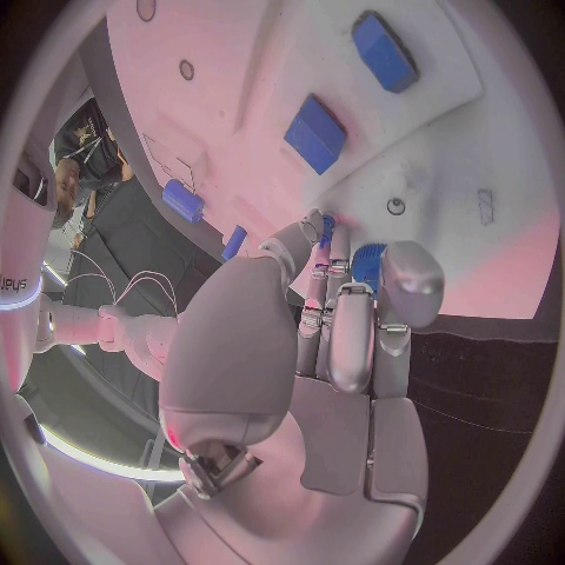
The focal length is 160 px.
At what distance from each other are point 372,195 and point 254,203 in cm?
10.9

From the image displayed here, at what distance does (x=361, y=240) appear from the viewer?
0.108m

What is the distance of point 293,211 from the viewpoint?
12.6cm

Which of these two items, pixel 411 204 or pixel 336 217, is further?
pixel 336 217

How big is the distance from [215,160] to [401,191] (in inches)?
5.90

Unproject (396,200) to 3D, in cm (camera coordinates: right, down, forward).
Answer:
(5.2, -3.2, 6.2)

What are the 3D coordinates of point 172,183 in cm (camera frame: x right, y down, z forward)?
(-16.9, -12.0, 18.7)

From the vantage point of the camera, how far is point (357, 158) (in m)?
0.063

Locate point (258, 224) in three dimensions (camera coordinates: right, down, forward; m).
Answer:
(-0.030, -0.052, 0.168)

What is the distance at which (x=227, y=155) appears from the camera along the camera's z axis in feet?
0.375

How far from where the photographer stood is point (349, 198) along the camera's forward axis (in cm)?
8.9

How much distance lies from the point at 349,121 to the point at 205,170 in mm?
153

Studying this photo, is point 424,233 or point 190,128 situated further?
point 190,128

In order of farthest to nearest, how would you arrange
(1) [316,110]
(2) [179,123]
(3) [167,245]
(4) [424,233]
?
(3) [167,245] > (2) [179,123] > (4) [424,233] > (1) [316,110]

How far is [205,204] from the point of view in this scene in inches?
8.77

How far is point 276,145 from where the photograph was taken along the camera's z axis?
0.084 m

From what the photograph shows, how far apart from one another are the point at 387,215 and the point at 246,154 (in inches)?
4.04

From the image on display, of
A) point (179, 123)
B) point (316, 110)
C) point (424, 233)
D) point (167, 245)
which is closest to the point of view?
point (316, 110)

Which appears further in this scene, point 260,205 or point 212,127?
point 260,205

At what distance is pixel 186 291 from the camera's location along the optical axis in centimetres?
105.0

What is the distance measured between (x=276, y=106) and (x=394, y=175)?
0.217ft

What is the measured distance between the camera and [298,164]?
0.286 feet

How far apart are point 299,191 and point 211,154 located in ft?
0.305
